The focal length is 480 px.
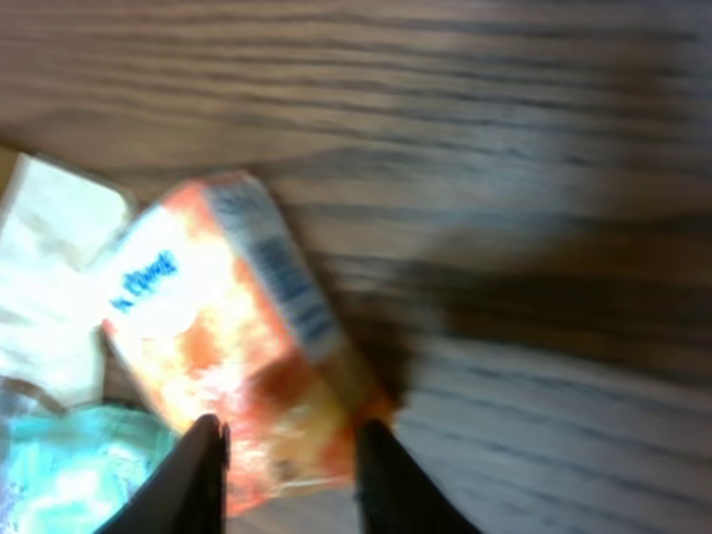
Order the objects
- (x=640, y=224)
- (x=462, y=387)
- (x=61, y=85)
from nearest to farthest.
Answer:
(x=640, y=224) < (x=462, y=387) < (x=61, y=85)

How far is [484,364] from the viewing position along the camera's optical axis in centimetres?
11.3

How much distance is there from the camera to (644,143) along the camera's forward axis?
9.0cm

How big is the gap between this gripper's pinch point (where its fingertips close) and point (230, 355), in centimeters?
2.5

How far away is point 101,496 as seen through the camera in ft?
0.51

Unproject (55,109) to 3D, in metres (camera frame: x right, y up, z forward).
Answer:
(-0.098, 0.052, 0.147)

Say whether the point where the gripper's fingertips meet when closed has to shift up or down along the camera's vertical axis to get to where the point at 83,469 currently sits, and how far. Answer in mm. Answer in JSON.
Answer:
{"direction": "down", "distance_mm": 35}

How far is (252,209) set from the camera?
110 millimetres

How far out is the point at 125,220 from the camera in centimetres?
14.1

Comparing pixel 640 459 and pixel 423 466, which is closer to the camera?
pixel 640 459

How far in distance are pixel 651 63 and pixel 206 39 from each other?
9.7 cm

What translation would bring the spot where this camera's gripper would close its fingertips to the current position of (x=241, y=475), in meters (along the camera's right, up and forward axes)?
(-0.017, -0.015, 0.017)

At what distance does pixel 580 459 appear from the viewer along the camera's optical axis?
0.360 ft

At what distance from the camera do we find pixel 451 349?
0.377ft

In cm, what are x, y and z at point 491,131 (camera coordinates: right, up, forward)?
(2.7, 2.7, 9.9)

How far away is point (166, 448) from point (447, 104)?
0.13m

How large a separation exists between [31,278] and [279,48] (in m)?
0.11

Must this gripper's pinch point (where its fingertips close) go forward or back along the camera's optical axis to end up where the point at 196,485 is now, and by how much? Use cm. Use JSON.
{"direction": "back", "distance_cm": 2.7}

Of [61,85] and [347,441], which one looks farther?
[61,85]

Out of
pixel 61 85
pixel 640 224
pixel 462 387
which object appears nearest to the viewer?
pixel 640 224

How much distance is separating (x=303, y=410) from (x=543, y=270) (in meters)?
0.06

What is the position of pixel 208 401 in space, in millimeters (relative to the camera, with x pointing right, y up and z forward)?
(-36, -32, 113)

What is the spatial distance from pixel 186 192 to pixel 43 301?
81 mm

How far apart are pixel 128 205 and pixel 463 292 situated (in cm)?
10.2

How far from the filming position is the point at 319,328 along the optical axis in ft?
0.36

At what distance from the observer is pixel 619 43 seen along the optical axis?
88 millimetres

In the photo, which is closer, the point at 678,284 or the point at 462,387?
the point at 678,284
